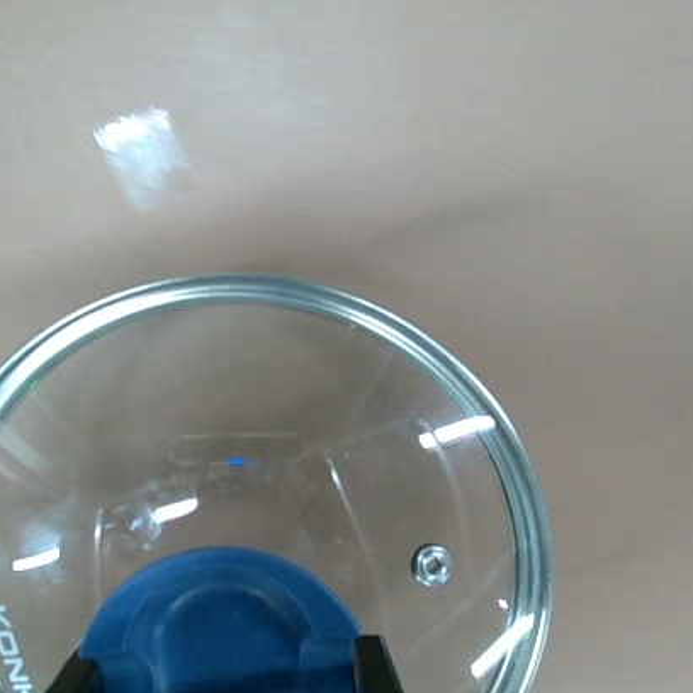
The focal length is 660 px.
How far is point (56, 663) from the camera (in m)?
0.251
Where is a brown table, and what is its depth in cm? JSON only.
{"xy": [542, 153], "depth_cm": 24.4}
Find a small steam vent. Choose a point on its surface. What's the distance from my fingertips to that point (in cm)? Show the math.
Where the fingertips would meet: pixel (234, 663), depth ≈ 16.4 cm
Small steam vent: pixel (430, 564), depth ≈ 25.9 cm
Forward = object depth − fingertip depth = 25.9 − 16.4 = 9.5 cm
Right of the fingertips ≈ 7.1 cm
Down from the fingertips ≈ -0.3 cm
Distance = √(forward² + right² + down²) = √(9.5² + 7.1² + (-0.3)²) = 11.9 cm
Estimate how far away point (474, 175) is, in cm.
24.6
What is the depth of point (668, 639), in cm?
32.0
